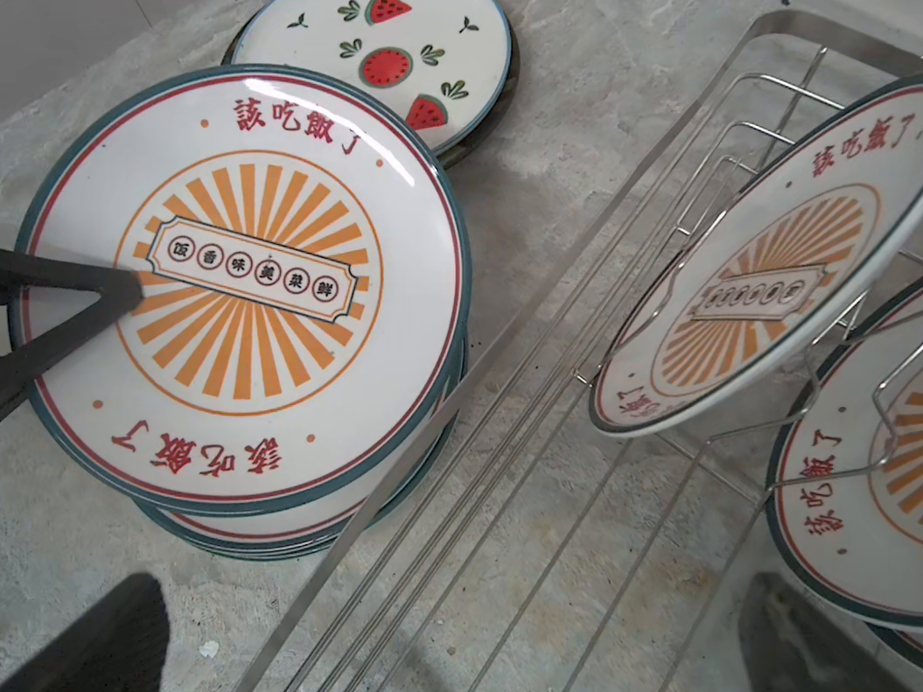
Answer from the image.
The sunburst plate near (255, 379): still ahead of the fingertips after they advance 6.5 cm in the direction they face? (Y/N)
Y

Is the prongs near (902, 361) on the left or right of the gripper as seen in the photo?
Easy: right.

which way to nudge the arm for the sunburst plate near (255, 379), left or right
That's left.

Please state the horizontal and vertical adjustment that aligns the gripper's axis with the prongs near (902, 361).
The sideways and vertical offset from the gripper's axis to the prongs near (902, 361) is 21.3 cm right and 6.5 cm down.

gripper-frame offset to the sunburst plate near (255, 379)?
It's 8.1 cm left, 7.6 cm down and 16.1 cm forward in the gripper's frame.

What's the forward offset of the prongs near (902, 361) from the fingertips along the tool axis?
15.6 cm from the fingertips.

